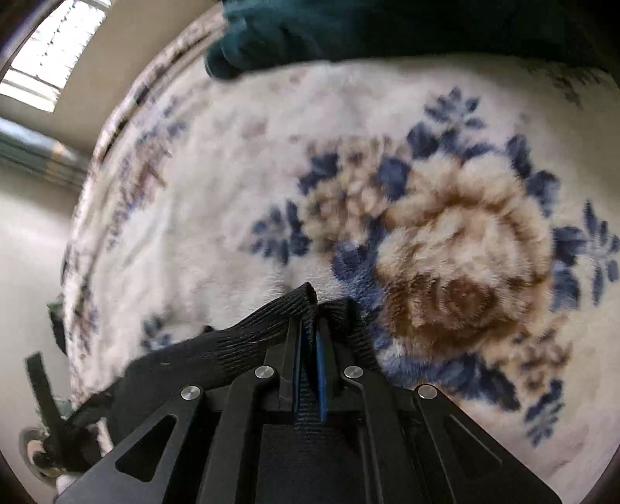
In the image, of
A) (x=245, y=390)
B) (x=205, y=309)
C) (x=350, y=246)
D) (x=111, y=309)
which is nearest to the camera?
(x=245, y=390)

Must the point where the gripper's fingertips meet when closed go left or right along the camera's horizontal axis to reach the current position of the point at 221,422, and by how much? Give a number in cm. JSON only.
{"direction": "left", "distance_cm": 2.5}

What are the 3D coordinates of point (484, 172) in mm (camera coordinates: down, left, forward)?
(-48, -93, 92)

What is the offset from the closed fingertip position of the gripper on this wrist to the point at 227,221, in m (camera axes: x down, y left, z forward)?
(-0.066, 0.059, 0.033)

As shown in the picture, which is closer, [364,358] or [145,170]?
[364,358]

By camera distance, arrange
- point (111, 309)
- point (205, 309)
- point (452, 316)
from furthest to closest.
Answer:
point (111, 309) → point (205, 309) → point (452, 316)

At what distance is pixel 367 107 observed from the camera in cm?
12.9

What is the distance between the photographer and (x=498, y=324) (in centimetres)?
8.3

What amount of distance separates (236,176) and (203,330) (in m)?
0.118

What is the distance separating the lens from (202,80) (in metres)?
0.251

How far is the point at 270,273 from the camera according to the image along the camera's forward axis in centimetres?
13.9

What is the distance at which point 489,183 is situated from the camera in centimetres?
9.1

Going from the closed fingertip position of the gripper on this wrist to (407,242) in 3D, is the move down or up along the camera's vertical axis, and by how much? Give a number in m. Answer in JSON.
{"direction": "up", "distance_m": 0.046}

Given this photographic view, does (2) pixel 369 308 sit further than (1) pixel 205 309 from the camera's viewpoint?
No

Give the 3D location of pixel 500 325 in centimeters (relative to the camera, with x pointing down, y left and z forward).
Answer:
(3.0, -9.3, 8.2)

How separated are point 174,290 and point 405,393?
7.35 inches

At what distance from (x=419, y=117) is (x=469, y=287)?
0.102 metres

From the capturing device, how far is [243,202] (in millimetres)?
159

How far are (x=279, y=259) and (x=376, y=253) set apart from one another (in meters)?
0.056

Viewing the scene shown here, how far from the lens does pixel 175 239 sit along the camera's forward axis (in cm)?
18.9

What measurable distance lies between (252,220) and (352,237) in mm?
69

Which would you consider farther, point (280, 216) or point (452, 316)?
point (280, 216)

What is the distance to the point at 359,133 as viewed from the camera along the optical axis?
129 mm

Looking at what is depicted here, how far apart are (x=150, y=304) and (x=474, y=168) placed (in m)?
0.280

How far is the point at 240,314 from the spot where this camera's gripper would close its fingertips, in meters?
0.046

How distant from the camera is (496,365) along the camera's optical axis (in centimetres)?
7.9

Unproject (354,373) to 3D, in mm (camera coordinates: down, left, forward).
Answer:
(39, -16, 75)
